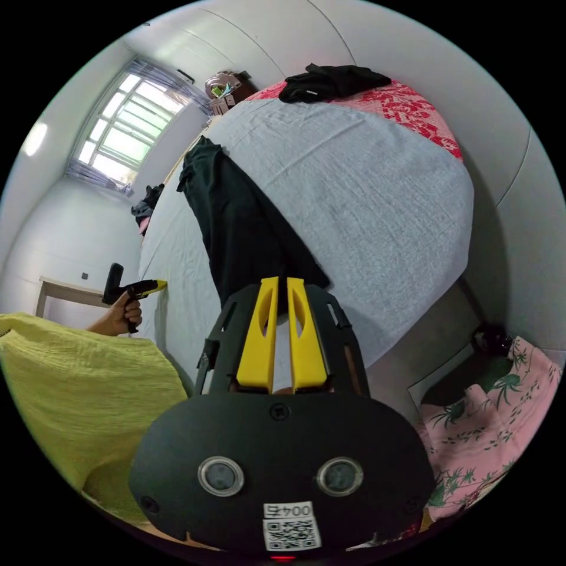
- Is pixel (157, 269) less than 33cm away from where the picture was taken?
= No.
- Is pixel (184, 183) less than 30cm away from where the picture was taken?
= No.
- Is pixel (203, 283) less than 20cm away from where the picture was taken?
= No.
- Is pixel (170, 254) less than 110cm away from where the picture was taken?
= Yes.
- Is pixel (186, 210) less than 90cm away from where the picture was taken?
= Yes.
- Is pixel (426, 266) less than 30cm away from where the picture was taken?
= Yes.
